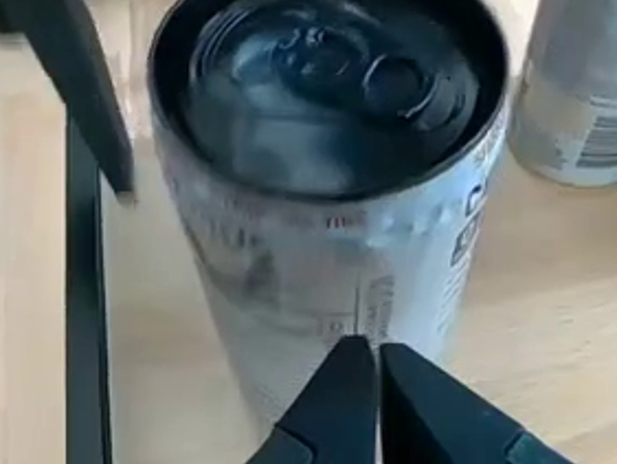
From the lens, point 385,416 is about 8.8 cm away.
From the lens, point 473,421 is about 7.6 cm away.
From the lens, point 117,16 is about 57.4 cm away.
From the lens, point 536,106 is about 26.4 cm away.
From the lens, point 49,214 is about 46.9 cm away.
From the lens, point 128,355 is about 25.2 cm away.
